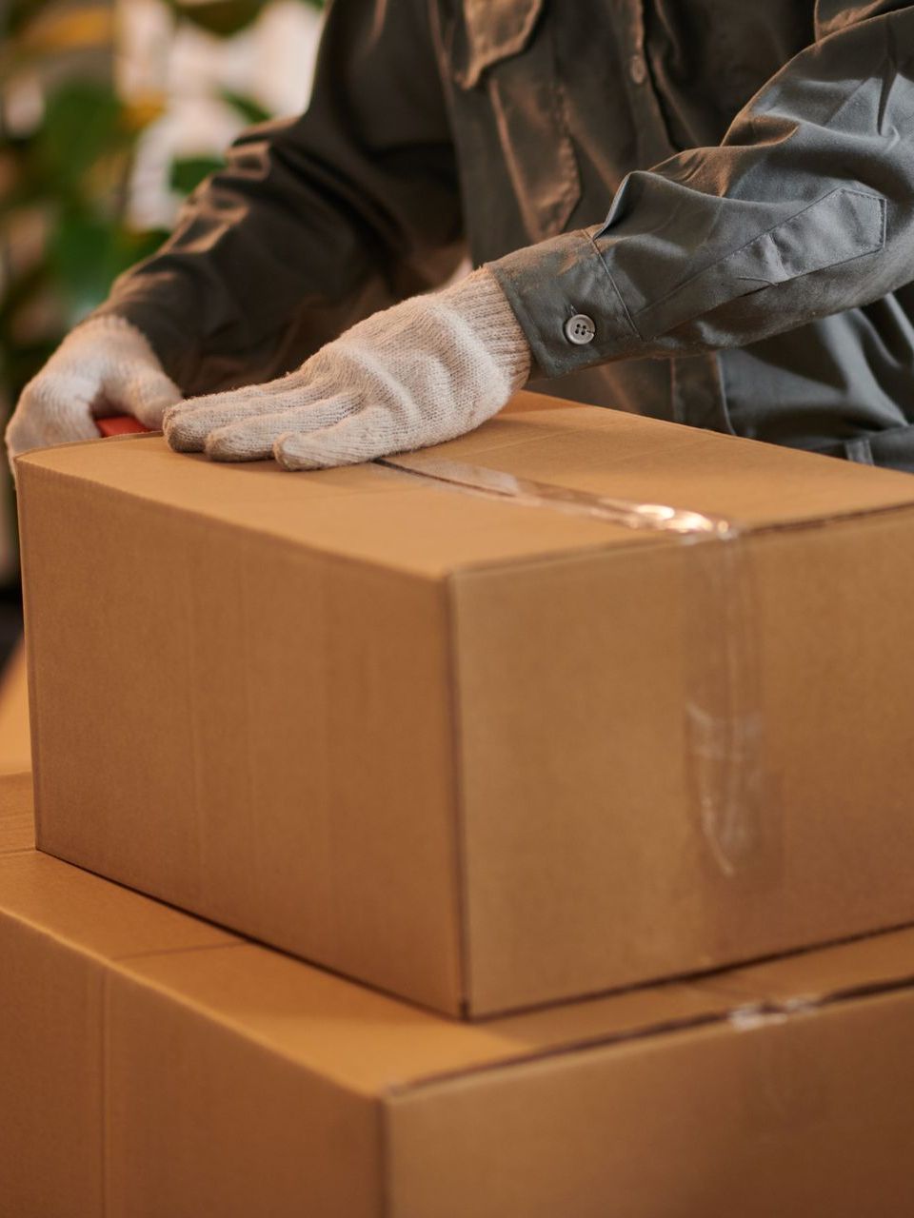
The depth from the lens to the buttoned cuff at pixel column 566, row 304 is 1.5 meters.
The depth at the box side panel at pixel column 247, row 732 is 1.3 meters.
